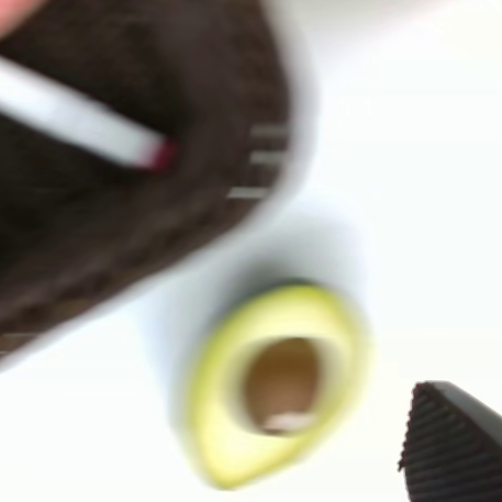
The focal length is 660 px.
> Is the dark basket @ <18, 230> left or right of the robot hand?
Left
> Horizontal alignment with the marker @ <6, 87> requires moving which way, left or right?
Left
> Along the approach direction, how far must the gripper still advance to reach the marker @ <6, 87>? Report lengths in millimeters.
Around 143 millimeters
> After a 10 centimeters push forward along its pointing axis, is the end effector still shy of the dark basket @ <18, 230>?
Yes
